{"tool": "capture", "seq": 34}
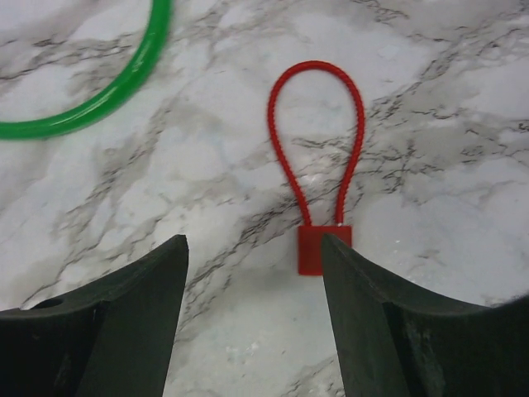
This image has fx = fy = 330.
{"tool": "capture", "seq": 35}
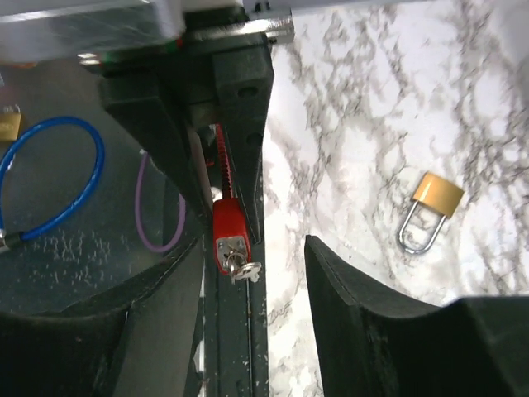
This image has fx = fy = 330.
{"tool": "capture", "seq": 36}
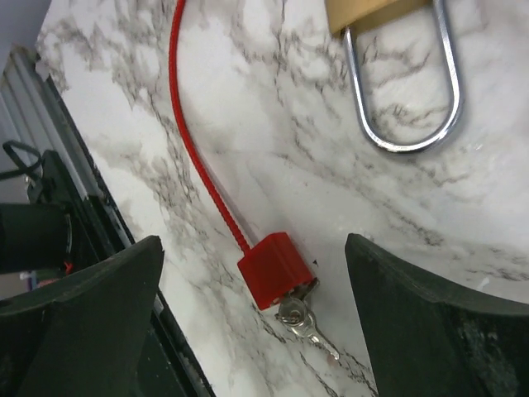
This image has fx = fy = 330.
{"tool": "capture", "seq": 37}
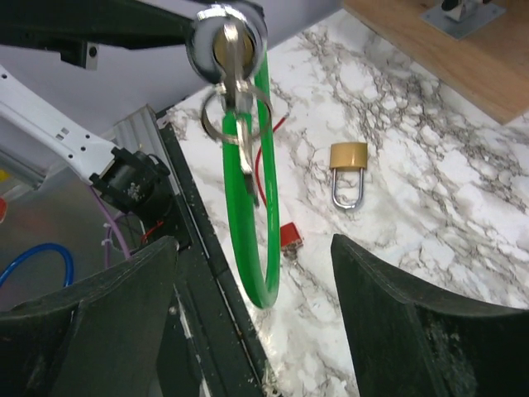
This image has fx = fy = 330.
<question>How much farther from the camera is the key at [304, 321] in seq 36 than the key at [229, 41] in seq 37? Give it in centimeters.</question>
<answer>8.7 centimetres.</answer>
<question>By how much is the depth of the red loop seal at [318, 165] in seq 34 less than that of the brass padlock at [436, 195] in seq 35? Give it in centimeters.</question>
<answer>22.6 centimetres.</answer>
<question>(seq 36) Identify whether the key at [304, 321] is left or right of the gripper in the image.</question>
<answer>Right.</answer>
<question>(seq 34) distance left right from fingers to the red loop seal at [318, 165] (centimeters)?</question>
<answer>4.1 centimetres right.</answer>
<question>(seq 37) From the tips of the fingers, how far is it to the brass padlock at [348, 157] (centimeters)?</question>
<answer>About 38.6 centimetres.</answer>
